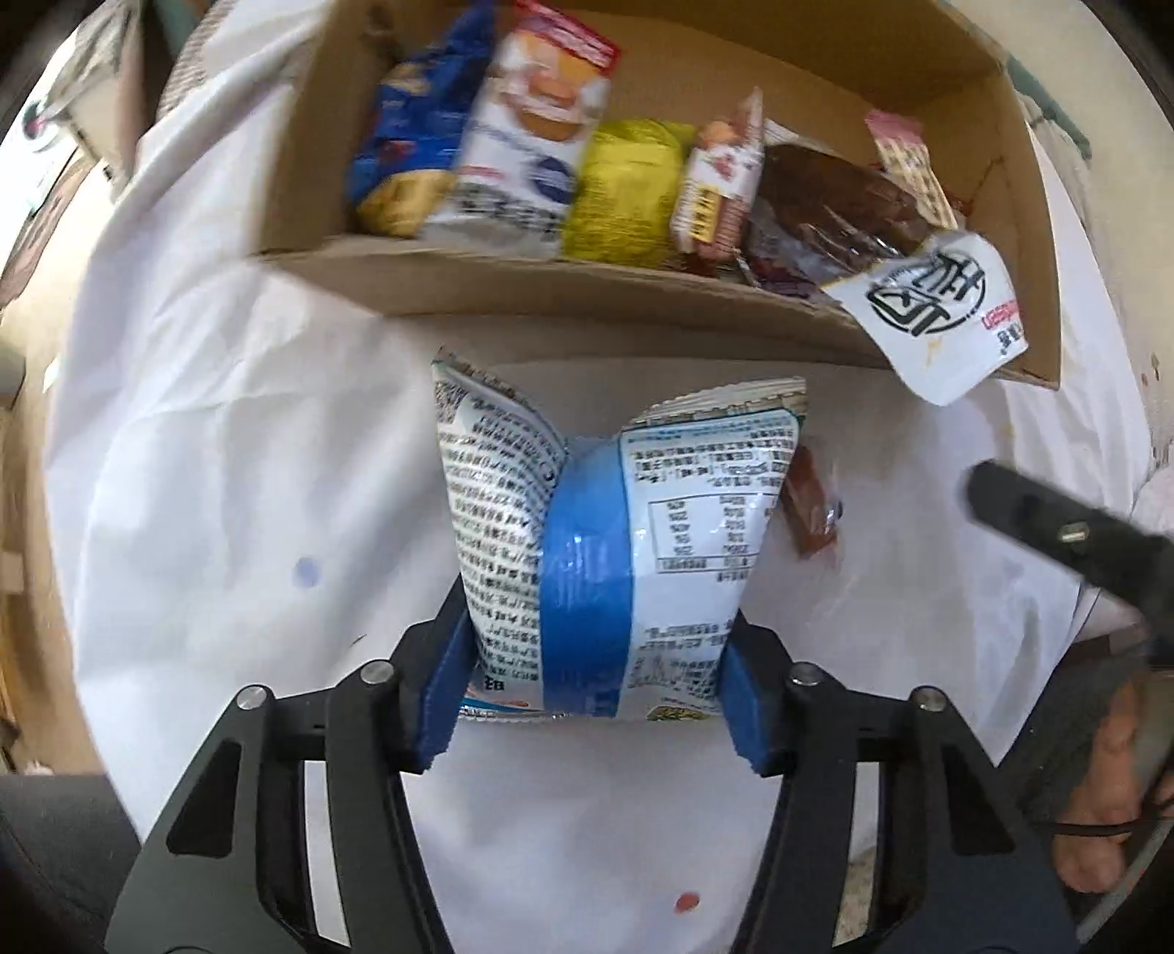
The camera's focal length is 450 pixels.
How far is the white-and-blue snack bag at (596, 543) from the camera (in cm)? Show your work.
Physical size ≈ 6.2 cm
Endpoints: (456, 535), (757, 554)
Size in the image = √((757 − 456)² + (554 − 535)²) = 302 px
Distance from the camera = focal length × physical size ÷ size in the image = 450 × 6.2 ÷ 302 = 9.2 cm
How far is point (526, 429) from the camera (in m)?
0.098
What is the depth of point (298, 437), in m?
0.122
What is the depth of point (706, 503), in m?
0.086
